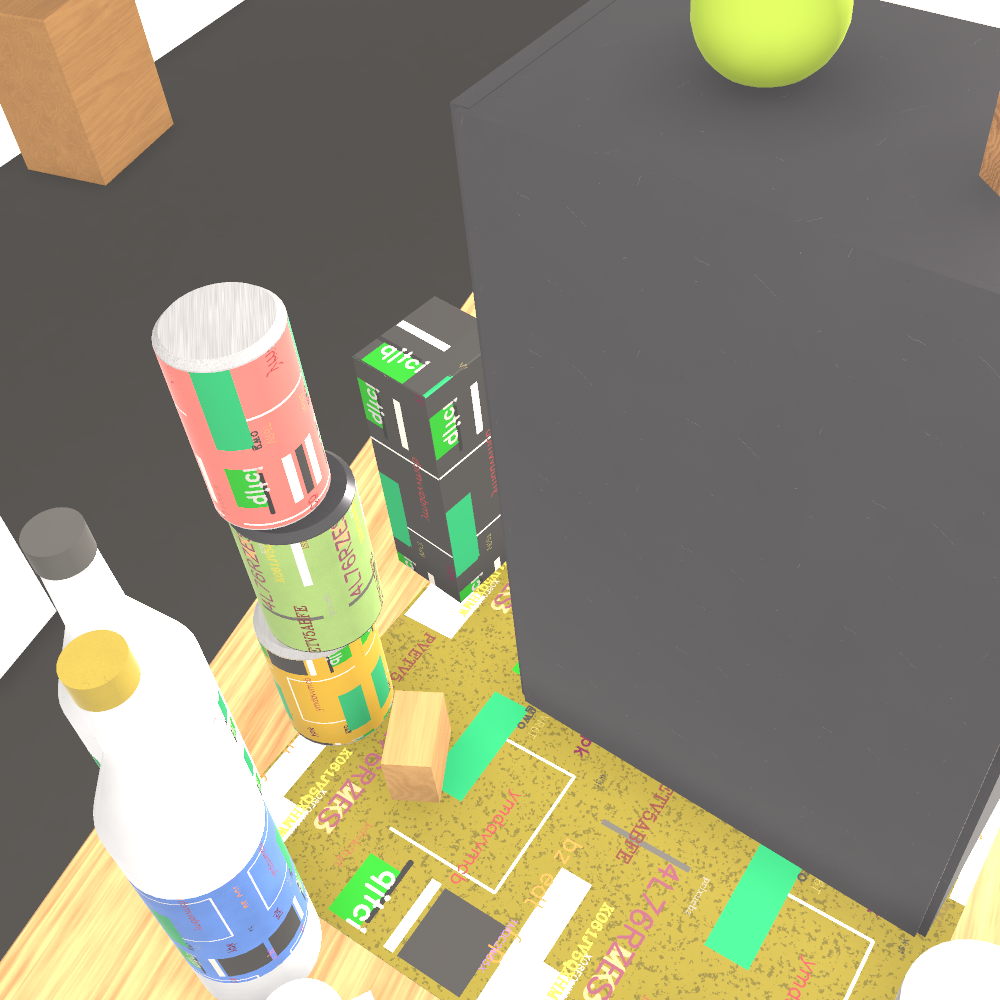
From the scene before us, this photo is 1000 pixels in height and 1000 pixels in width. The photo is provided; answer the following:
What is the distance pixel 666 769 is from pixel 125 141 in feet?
8.790

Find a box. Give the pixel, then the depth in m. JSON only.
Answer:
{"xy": [434, 446], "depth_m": 0.759}

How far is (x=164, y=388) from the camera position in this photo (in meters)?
2.433

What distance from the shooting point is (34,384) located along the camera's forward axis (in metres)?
2.475

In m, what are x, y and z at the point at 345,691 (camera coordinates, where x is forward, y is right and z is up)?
(0.761, -0.098, -0.122)

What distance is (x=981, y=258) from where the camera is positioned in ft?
1.310

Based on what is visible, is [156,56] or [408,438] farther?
[156,56]

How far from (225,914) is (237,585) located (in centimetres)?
149.9

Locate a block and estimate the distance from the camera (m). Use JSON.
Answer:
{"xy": [416, 746], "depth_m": 0.750}

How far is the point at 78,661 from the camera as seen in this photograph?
497 millimetres

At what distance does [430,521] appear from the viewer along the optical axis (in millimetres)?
829

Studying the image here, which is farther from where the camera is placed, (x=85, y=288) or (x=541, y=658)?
(x=85, y=288)

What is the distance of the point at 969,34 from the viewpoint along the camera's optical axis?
19.59 inches

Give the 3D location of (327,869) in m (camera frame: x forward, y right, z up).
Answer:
(0.749, -0.108, -0.231)

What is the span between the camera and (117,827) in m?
0.553

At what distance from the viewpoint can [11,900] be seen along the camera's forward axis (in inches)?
67.40

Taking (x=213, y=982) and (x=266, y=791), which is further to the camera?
(x=266, y=791)

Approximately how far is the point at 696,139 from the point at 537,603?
1.085 ft

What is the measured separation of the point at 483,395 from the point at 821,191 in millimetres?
368
